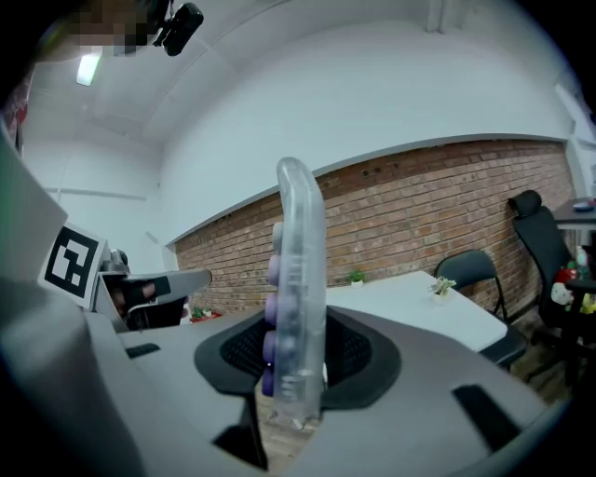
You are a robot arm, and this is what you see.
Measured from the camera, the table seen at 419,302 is 15.4 inches away.
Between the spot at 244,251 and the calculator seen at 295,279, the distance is 41.8 inches.
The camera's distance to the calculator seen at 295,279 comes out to 3.2 inches.
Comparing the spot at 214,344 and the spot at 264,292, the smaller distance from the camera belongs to the spot at 214,344.
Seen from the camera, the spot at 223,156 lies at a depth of 36.0 inches.
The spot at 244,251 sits 41.4 inches from the camera.
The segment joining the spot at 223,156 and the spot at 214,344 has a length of 48.2 inches.
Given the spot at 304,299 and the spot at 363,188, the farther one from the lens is the spot at 363,188.
